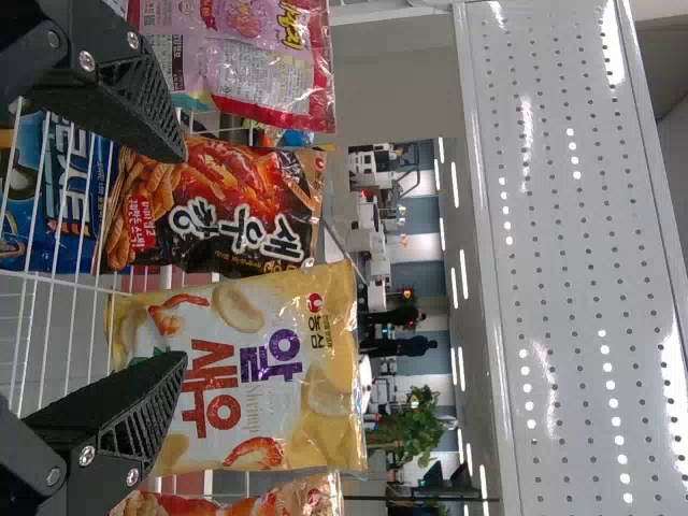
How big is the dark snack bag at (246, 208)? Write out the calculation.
Actual size ≈ 20.1 cm
Opposite edges: (115, 201), (319, 212)
Size in the image = sqrt((319 - 115)^2 + (212 - 201)^2) = 204 px
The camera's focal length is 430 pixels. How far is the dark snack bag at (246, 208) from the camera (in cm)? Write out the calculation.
Distance = focal length * actual size / size in the image = 430 * 20.1 / 204 = 42.4 cm
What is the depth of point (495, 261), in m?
0.423
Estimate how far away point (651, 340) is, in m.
0.386
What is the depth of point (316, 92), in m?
0.471
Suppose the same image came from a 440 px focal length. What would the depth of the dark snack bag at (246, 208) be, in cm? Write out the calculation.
Distance = focal length * actual size / size in the image = 440 * 20.1 / 204 = 43.4 cm
